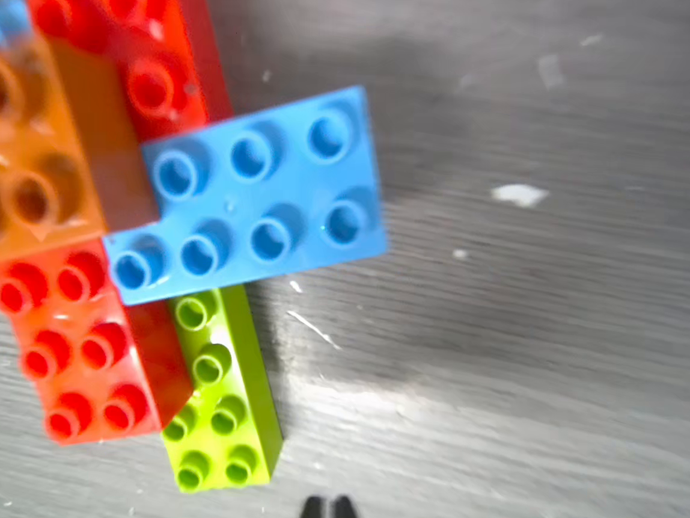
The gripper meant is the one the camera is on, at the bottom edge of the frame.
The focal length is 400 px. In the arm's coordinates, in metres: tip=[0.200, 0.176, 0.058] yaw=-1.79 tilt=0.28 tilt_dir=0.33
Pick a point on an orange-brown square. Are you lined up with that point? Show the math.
Orange-brown square: at (17, 164)
Going straight down, the gripper lands at: (358, 405)
Gap right in the image ≈ -0.062 m
Gap up in the image ≈ 0.074 m
Image right, in the arm's axes = (cos(yaw), sin(yaw)) = (cos(-1.79), sin(-1.79)) = (-0.217, -0.976)
Image up, in the arm's axes = (-sin(yaw), cos(yaw)) = (0.976, -0.217)
Move = gap right * image right + gap up * image up = -0.062 * (-0.217, -0.976) + 0.074 * (0.976, -0.217) = (0.086, 0.044) m
New position = tip + move = (0.200, 0.176) + (0.086, 0.044) = (0.286, 0.220) m
Distance to move = sqrt(0.086^2 + 0.044^2) = 0.097 m
Lined up (within 0.02 m)? 0.097 >= 0.02, so no
